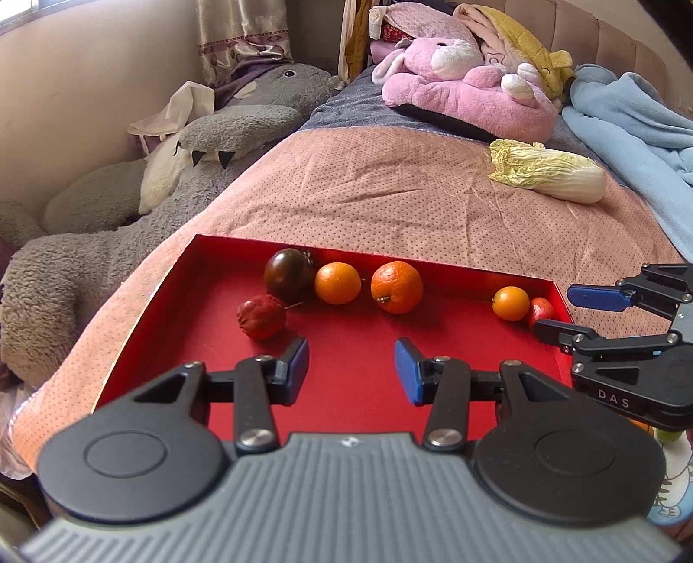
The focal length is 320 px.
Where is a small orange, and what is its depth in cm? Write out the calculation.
Pixel: (395, 284)
Edge pixels: (378, 268), (415, 305)
Apparent size = sqrt((415 - 378)**2 + (305 - 268)**2) = 52 px
Actual size ~ 4.0 cm
Depth = focal length * actual size / apparent size = 320 * 4.0 / 52 = 24.6 cm
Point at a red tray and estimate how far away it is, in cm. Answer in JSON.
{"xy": [352, 389], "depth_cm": 20.5}
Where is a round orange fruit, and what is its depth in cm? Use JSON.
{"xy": [511, 302], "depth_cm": 24.6}
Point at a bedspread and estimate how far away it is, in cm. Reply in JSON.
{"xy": [398, 188], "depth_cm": 38.6}
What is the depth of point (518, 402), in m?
0.068
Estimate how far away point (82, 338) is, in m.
0.211
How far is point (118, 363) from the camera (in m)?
0.158
